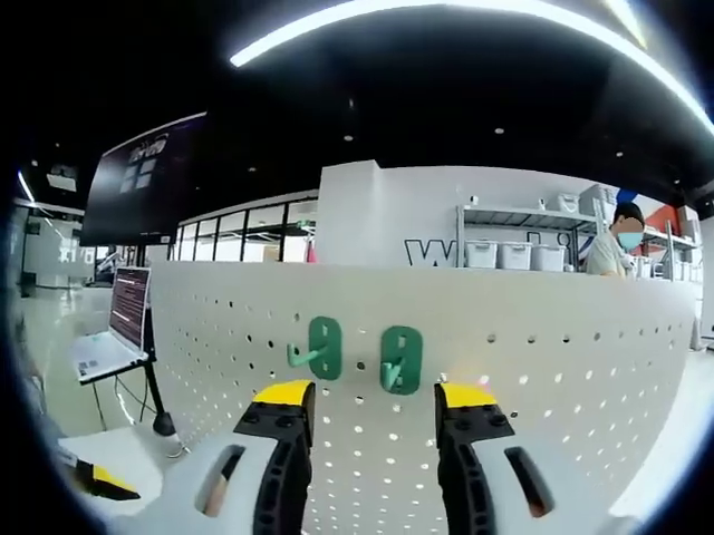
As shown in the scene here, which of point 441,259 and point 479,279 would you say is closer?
point 479,279

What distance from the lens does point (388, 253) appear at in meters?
2.68

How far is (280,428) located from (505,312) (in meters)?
0.12

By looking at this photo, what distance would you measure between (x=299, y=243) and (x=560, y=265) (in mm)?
3565

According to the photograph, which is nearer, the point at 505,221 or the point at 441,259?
the point at 505,221

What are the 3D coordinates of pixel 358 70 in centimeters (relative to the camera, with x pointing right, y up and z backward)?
(-10.3, 181.3, -152.3)

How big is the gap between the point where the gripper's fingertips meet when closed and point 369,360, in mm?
18

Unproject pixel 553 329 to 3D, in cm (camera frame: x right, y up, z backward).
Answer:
(10.8, -3.3, -10.5)

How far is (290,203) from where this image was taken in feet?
11.88

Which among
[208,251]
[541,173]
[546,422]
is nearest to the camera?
[546,422]

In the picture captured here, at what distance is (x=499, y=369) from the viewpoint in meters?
0.12

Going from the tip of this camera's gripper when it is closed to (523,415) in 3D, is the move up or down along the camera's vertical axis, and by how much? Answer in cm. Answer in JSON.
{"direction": "down", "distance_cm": 3.5}

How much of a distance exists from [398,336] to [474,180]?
9.136 ft

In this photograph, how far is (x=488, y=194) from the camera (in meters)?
2.32

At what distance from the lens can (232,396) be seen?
7.37 inches

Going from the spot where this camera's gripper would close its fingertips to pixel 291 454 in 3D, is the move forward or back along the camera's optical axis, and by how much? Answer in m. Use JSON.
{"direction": "back", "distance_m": 0.076}

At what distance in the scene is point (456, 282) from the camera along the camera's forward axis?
0.414 ft

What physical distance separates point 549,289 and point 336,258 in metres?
2.68

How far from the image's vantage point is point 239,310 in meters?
0.18

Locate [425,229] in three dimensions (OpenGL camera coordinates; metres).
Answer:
(0.619, 0.499, -2.560)

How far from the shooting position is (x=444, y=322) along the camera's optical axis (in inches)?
5.03

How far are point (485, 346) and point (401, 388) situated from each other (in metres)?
0.06

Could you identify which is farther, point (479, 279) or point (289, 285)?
point (289, 285)

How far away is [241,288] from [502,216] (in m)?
2.33

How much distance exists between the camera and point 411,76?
152.3cm

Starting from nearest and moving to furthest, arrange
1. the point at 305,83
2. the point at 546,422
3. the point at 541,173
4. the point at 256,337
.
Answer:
the point at 546,422, the point at 256,337, the point at 305,83, the point at 541,173

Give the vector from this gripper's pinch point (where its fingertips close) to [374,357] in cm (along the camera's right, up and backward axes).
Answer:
(-0.9, 0.3, -1.3)
